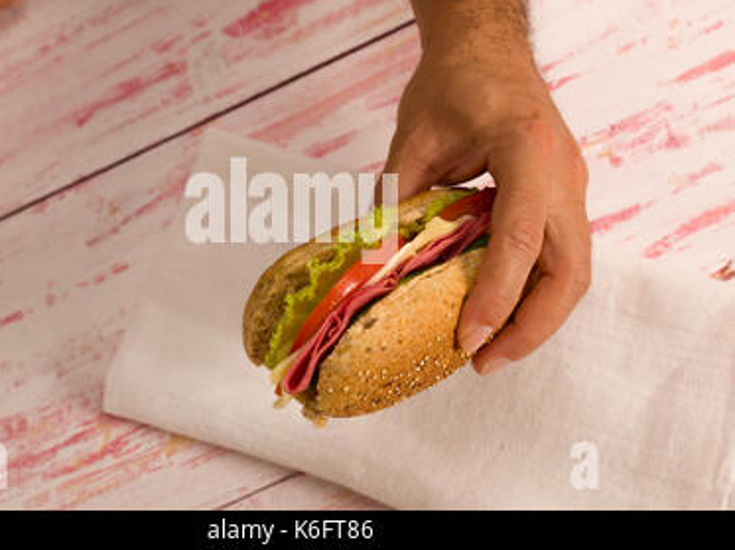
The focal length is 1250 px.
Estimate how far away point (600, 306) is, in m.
0.599
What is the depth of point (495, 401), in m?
0.607
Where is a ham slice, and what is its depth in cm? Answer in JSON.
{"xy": [373, 294], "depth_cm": 51.7}
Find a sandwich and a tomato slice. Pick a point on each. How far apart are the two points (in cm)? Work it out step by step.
Sandwich: pixel (369, 306), depth ≈ 52.1 cm
Tomato slice: pixel (339, 294), depth ≈ 51.9 cm
Offset in the image plane ≈ 1.3 cm
Depth offset = 52.1 − 51.9 = 0.2 cm
Distance = √(offset in the image plane² + depth offset²) = √(1.3² + 0.2²) = 1.3 cm
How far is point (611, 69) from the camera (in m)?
0.654
